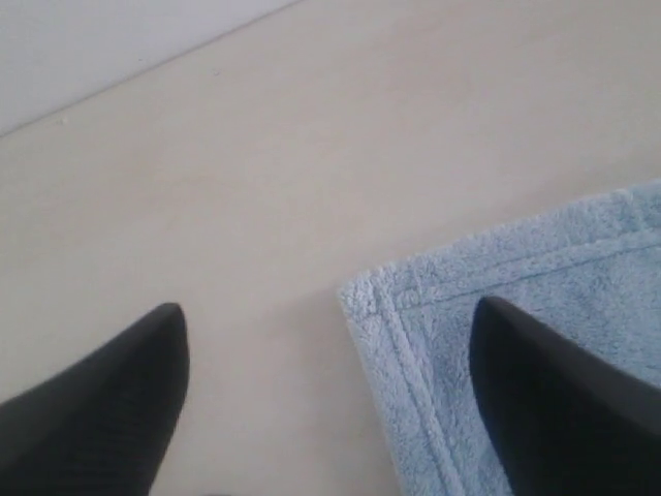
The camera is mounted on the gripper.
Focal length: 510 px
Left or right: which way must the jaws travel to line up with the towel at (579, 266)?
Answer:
right
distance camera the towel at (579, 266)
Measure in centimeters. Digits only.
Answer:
20.6
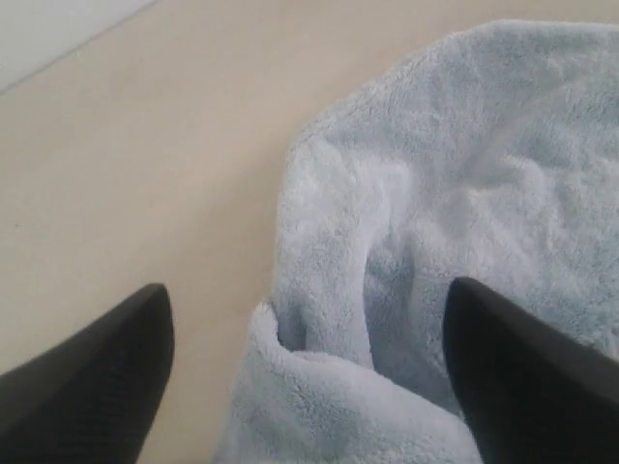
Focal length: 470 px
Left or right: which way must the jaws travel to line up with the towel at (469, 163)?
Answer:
right
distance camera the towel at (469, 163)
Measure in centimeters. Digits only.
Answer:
27.2
